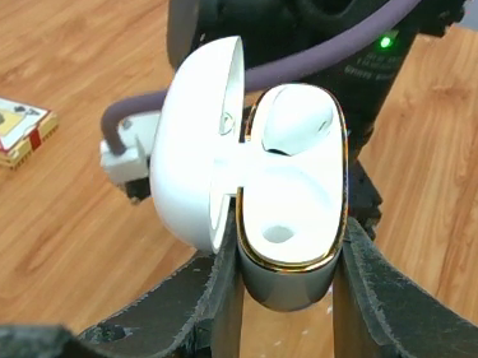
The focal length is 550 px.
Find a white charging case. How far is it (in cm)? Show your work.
Location: (273, 166)
Opposite edges: (161, 117), (344, 228)
Size in pixels = √((344 − 161)² + (228 − 117)²) = 214 px
Real size ≈ 4.2 cm
Depth = focal length × real size ÷ size in pixels = 550 × 4.2 ÷ 214 = 10.8 cm
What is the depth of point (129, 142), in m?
0.275
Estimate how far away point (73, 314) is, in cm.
39.3
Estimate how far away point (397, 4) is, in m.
0.212
